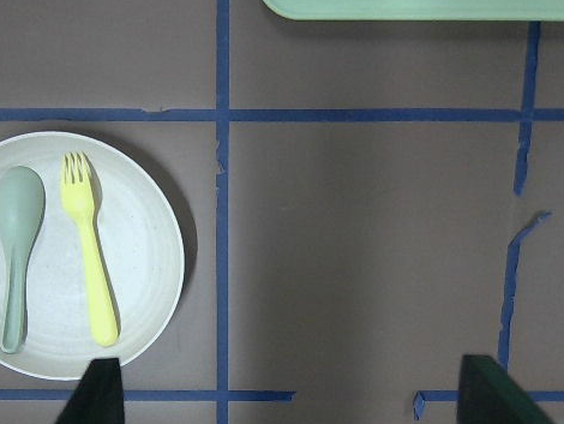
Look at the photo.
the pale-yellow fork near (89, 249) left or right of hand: left
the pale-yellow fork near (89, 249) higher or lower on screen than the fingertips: higher
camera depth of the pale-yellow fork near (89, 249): 44.9 cm
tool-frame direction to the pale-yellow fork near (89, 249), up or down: down
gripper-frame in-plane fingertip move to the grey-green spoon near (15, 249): left: 20.5 cm / down: 3.3 cm
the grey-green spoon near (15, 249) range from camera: 44.8 cm
